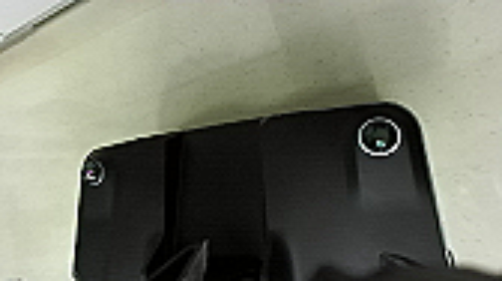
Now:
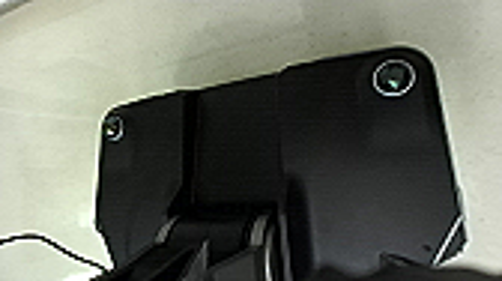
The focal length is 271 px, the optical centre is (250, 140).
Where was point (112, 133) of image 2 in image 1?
[91, 177]
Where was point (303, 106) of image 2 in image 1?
[288, 160]
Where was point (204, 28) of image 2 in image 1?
[190, 59]
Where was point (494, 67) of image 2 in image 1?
[480, 106]
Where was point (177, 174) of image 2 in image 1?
[159, 227]
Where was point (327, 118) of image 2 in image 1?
[312, 174]
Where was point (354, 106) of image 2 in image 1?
[340, 162]
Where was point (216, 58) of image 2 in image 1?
[203, 90]
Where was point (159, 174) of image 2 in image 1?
[140, 226]
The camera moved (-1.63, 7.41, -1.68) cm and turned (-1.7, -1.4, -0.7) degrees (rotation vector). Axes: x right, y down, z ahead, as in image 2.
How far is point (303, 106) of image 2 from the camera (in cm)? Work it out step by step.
Match in image 1: (288, 160)
Lens distortion: small
With the camera's turn undone = (288, 160) rotated by (1.7, 1.4, 0.7) degrees = (295, 152)
Parallax in y = 152 − 106 = 46 px
Pixels from centre = 152 − 140 = 12 px
Depth = (focal length × move down − pixels from centre × move ahead) ÷ parallax = (271 × 7.41 − 12 × (-1.68)) ÷ 46 = (2008.11 − (-20.16)) ÷ 46 = 2028.27 ÷ 46 = 44.1 cm
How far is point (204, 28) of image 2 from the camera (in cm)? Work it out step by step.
Match in image 1: (190, 59)
Lens distortion: small
With the camera's turn undone = (190, 59) rotated by (1.7, 1.4, 0.7) degrees = (197, 50)
Parallax in y = 50 − 28 = 22 px
Pixels from centre = 50 − 140 = -90 px
Depth = (focal length × move down − pixels from centre × move ahead) ÷ parallax = (271 × 7.41 − (-90) × (-1.68)) ÷ 22 = (2008.11 − 151.2) ÷ 22 = 1856.91 ÷ 22 = 84.4 cm
